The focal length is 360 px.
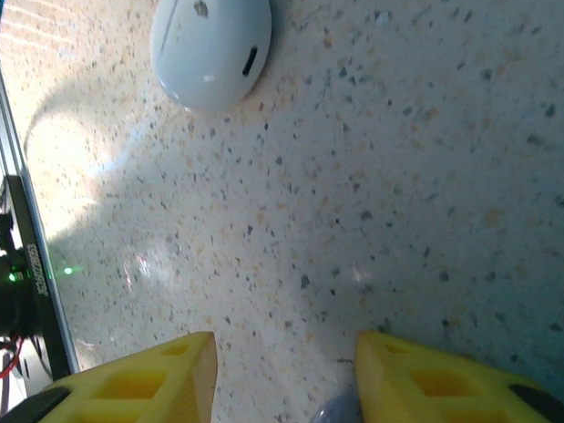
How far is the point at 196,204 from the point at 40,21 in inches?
9.39

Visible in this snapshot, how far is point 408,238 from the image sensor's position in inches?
3.47

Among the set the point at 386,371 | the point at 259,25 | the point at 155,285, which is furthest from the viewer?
the point at 155,285

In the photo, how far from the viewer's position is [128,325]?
182 mm

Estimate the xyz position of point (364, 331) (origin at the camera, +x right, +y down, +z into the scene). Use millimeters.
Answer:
(21, 31, 90)

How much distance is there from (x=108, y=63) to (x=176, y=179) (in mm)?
93

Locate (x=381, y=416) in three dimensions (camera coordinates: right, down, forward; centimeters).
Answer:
(2.0, 4.2, 7.1)

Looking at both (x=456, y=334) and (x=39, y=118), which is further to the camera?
(x=39, y=118)

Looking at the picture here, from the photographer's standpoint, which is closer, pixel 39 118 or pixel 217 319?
pixel 217 319

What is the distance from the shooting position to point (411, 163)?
8.7cm

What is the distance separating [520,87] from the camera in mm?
73

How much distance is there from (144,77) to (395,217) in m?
0.14

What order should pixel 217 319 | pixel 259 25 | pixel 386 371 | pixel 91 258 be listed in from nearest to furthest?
pixel 386 371 → pixel 259 25 → pixel 217 319 → pixel 91 258

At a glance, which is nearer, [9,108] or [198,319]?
[198,319]

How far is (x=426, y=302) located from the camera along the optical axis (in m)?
0.09

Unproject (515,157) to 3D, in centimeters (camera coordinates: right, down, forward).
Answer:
(4.8, -1.1, 7.3)

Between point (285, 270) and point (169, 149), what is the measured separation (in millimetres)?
80

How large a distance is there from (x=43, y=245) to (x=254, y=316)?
22.7cm

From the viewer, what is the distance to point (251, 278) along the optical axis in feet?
0.41

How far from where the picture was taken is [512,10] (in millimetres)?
74

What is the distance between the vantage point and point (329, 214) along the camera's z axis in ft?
0.34

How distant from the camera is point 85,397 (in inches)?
2.35

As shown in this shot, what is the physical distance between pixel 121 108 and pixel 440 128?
0.16 meters
